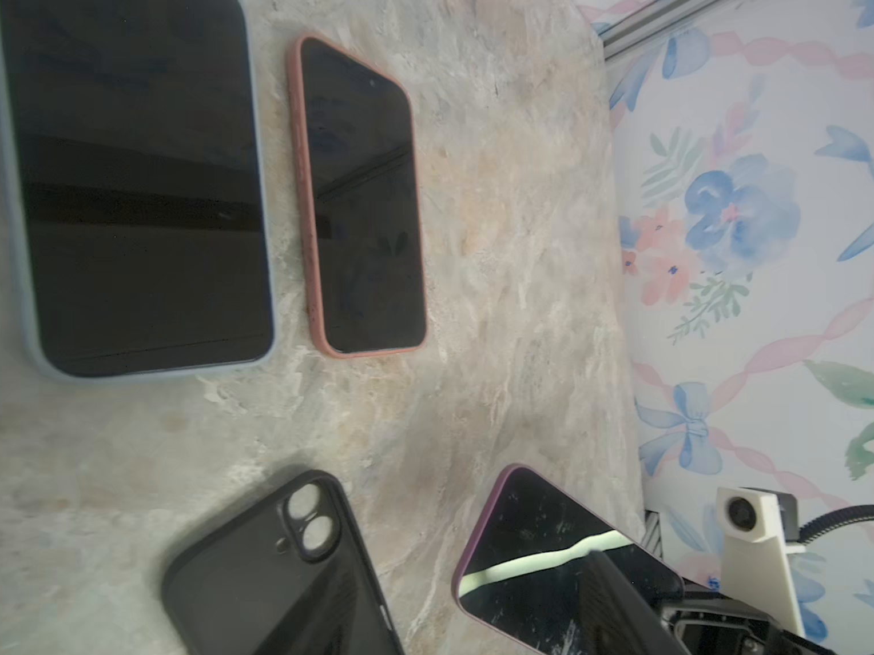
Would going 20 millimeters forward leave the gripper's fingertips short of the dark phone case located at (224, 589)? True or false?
true
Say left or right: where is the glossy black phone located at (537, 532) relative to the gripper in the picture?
right
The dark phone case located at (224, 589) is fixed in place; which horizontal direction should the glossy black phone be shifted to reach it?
left
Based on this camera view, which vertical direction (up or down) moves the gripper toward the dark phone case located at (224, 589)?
down
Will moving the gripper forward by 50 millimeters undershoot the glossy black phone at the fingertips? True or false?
true
